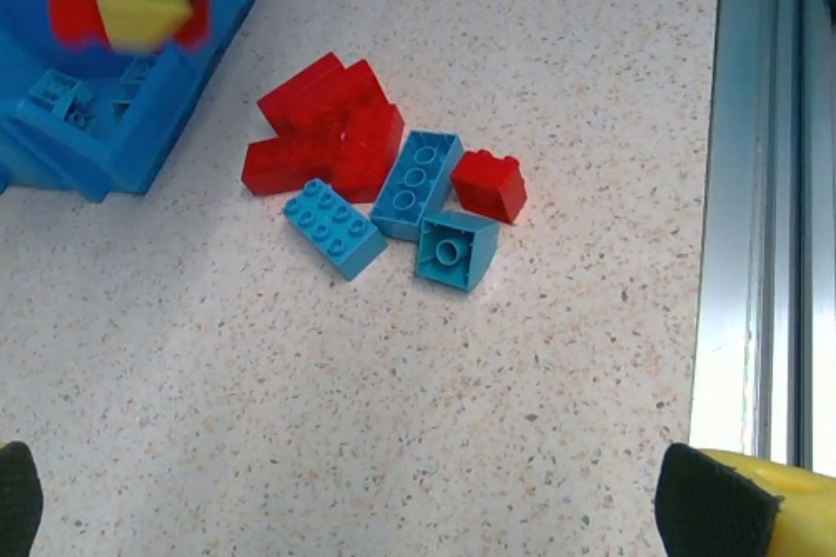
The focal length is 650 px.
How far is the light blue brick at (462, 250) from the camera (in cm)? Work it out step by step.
True size: about 3.8 cm
Endpoints: (420, 240), (491, 258)
Apparent size = sqrt((491 - 420)^2 + (258 - 240)^2) = 73 px
Distance from the camera = focal length * true size / apparent size = 650 * 3.8 / 73 = 33.8 cm
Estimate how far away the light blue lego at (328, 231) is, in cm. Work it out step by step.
True size: about 3.0 cm
Endpoints: (315, 245), (352, 209)
Apparent size = sqrt((352 - 315)^2 + (245 - 209)^2) = 52 px
Distance from the camera = focal length * true size / apparent size = 650 * 3.0 / 52 = 37.5 cm
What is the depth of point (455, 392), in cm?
31.5
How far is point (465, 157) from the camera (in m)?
0.352
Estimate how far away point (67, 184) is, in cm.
52.2
